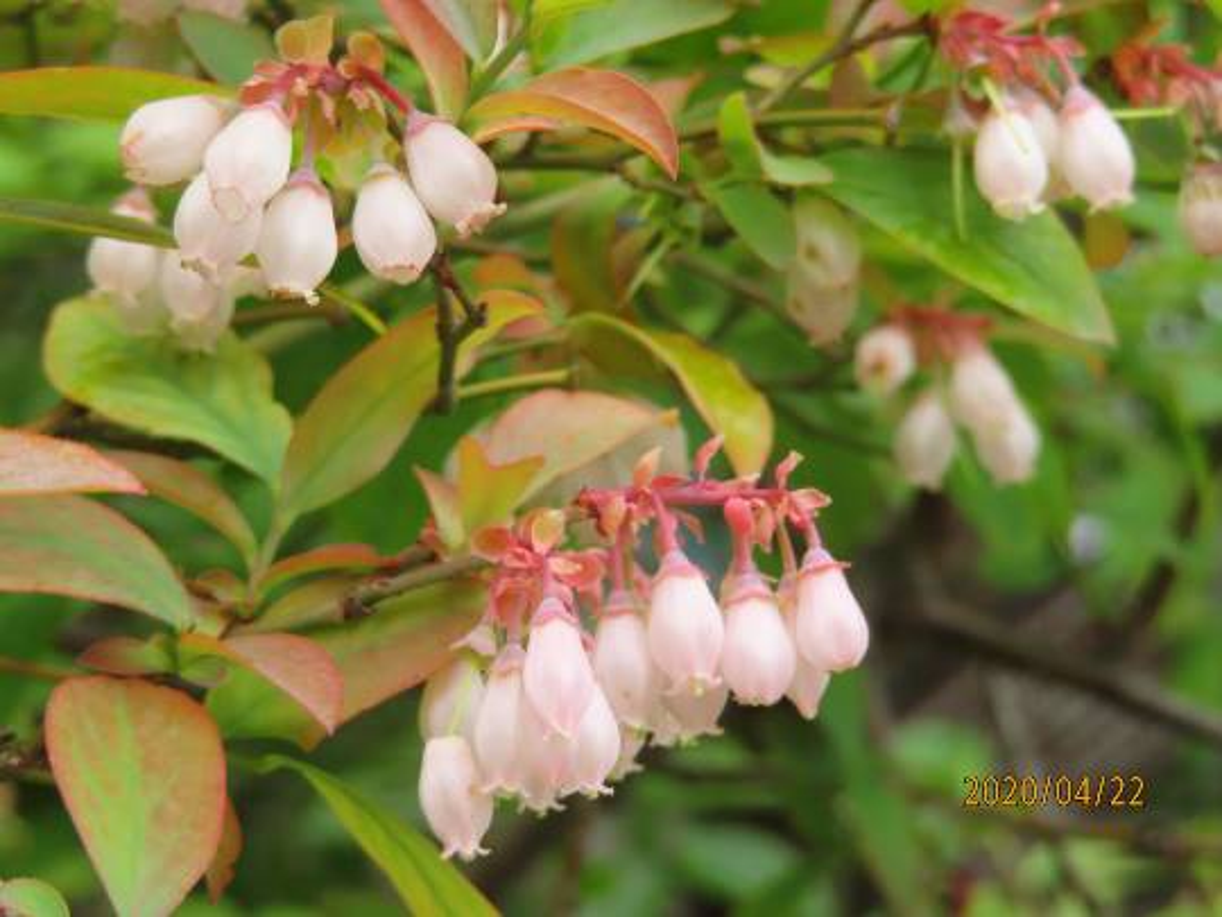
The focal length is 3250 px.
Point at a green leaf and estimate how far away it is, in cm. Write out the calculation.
Position in the image: (987, 243)
Edges: (827, 155), (1109, 318)
Size in pixels = √((1109 - 827)² + (318 - 155)²) = 326 px
Physical size ≈ 2.4 cm
Distance = focal length × physical size / size in pixels = 3250 × 2.4 / 326 = 23.9 cm
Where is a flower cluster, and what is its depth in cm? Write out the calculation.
Position in the image: (627, 644)
Edges: (424, 761), (818, 535)
Size in pixels = √((818 - 424)² + (761 - 535)²) = 454 px
Physical size ≈ 3.0 cm
Distance = focal length × physical size / size in pixels = 3250 × 3.0 / 454 = 21.5 cm
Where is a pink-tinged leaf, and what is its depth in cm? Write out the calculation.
Position in the image: (376, 404)
Edges: (281, 496), (514, 290)
Size in pixels = √((514 - 281)² + (496 - 290)²) = 311 px
Physical size ≈ 2.3 cm
Distance = focal length × physical size / size in pixels = 3250 × 2.3 / 311 = 24.0 cm
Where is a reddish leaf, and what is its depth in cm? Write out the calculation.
Position in the image: (591, 109)
Edges: (485, 96), (673, 127)
Size in pixels = √((673 - 485)² + (127 - 96)²) = 191 px
Physical size ≈ 1.3 cm
Distance = focal length × physical size / size in pixels = 3250 × 1.3 / 191 = 22.1 cm
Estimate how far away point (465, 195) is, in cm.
21.0
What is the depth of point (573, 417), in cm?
23.3
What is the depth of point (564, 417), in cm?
23.3
